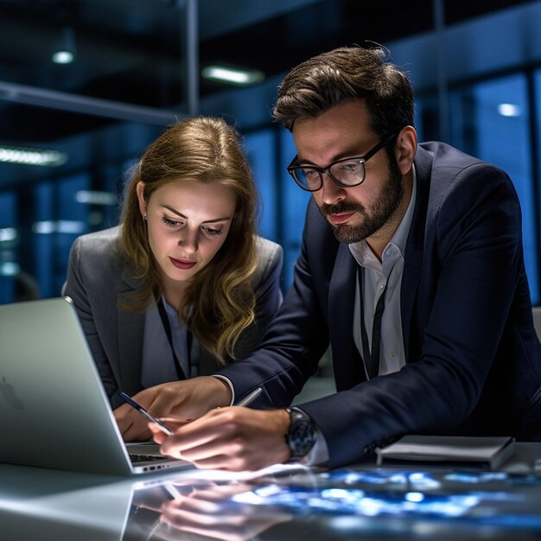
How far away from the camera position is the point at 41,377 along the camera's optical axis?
1.13 meters

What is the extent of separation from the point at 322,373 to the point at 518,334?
4.44 metres

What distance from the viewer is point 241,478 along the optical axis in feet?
3.68

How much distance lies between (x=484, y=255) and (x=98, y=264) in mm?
1055

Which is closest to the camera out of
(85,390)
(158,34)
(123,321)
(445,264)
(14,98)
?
(85,390)

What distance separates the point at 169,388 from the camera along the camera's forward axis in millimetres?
1501

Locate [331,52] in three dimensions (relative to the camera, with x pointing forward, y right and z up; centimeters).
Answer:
(175, 14, 49)

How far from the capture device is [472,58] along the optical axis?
5836 mm

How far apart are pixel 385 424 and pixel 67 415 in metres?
0.49

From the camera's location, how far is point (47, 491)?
3.57 feet

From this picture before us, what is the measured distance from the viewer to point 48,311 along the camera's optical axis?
3.47ft

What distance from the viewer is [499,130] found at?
5637 millimetres

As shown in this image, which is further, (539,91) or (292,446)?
(539,91)

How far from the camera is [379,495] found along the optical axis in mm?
962

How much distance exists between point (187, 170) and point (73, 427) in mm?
926

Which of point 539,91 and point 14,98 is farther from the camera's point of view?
point 539,91

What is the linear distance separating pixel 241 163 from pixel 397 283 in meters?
0.57

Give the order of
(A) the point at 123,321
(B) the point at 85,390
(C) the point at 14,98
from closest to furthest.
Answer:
(B) the point at 85,390, (A) the point at 123,321, (C) the point at 14,98

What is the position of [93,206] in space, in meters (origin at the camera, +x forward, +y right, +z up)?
(5.51, -1.26, 0.46)

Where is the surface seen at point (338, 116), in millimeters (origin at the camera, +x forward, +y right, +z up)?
(1623, 142, 323)

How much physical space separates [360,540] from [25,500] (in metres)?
0.50

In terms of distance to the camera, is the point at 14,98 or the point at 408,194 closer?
the point at 408,194

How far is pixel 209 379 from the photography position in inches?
63.6
